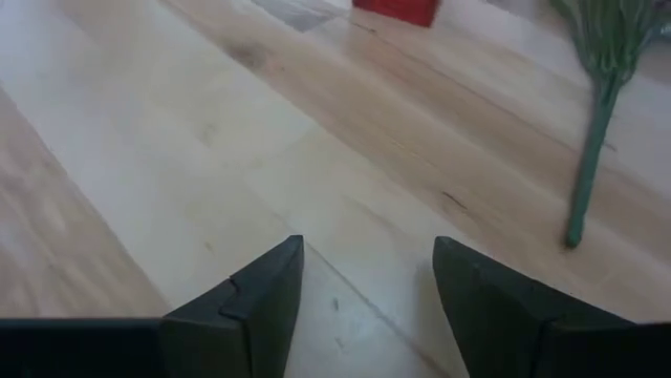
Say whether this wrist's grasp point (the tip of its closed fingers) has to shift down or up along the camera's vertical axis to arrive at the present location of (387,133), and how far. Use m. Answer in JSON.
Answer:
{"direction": "up", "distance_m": 0.041}

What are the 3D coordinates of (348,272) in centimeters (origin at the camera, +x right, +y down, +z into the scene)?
(0.4, 2.4, 10.1)

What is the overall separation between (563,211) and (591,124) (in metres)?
0.062

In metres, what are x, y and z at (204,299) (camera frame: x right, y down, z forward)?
(-0.025, 0.021, 0.065)

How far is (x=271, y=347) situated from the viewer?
0.239 ft

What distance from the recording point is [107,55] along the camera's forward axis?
15.2cm

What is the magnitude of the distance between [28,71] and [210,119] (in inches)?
3.35

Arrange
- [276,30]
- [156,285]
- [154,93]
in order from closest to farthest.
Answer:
[156,285] → [154,93] → [276,30]

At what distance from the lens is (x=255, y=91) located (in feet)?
0.462

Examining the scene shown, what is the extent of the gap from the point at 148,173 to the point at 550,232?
0.139 metres

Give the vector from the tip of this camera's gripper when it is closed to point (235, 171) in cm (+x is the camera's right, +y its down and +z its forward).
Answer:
(-4.5, -2.5, 0.8)

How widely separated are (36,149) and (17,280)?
1.87 inches

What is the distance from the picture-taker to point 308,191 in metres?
0.116

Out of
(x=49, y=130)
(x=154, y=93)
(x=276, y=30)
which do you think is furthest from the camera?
(x=276, y=30)

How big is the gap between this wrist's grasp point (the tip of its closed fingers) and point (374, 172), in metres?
0.029

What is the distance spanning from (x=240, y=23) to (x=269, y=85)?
5.1 cm

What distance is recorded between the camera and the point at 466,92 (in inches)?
6.19

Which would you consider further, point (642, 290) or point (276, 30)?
point (276, 30)

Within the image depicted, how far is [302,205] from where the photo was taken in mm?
113

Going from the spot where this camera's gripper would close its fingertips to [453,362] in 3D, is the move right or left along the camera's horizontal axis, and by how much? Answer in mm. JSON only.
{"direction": "right", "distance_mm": 21}

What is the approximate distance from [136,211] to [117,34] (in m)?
0.109

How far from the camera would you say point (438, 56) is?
0.172 metres

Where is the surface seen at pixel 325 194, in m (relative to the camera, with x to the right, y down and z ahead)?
(-0.004, 0.001, 0.116)

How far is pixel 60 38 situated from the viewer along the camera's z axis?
0.510 feet

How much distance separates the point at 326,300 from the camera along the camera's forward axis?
96 millimetres

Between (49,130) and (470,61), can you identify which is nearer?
(49,130)
